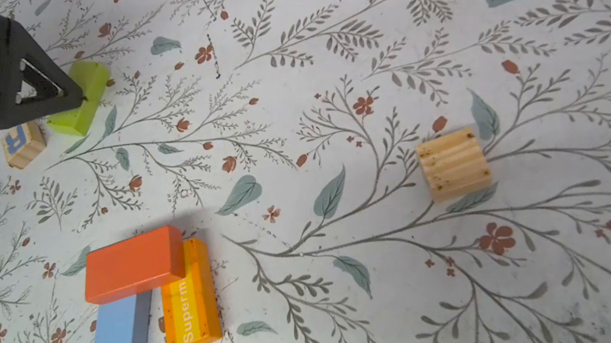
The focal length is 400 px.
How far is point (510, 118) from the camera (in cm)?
22.2
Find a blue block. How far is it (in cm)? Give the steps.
Location: (125, 317)
Edges: (96, 326), (147, 331)
Size in the image = sqrt((147 - 96)^2 + (331 - 326)^2) = 51 px
Real size ≈ 3.2 cm
Depth = focal length * real size / size in the image = 400 * 3.2 / 51 = 25.1 cm
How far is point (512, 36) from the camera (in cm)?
23.9
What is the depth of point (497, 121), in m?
0.224
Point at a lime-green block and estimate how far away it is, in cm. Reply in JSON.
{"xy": [89, 73], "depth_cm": 34.2}
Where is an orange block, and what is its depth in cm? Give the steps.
Location: (137, 264)
Edges: (85, 282), (183, 249)
Size in the image = sqrt((183 - 85)^2 + (282 - 249)^2) = 103 px
Real size ≈ 6.4 cm
Depth = focal length * real size / size in the image = 400 * 6.4 / 103 = 24.9 cm
